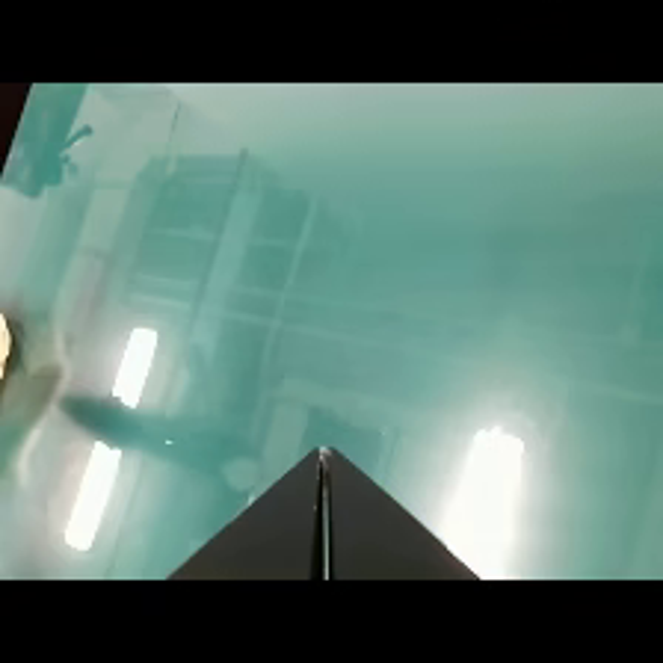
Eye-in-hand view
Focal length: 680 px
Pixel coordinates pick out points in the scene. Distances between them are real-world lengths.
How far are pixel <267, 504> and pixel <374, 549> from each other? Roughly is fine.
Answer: Approximately 1 inch
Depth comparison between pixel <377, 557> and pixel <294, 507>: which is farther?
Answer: Pixel <294, 507>
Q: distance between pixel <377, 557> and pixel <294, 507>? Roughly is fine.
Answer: Approximately 1 inch
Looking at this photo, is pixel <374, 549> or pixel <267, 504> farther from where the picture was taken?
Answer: Pixel <267, 504>
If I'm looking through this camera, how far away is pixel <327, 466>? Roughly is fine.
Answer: Approximately 6 inches
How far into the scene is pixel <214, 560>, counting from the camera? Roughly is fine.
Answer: Approximately 4 inches
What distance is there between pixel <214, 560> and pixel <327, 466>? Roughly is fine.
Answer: Approximately 2 inches
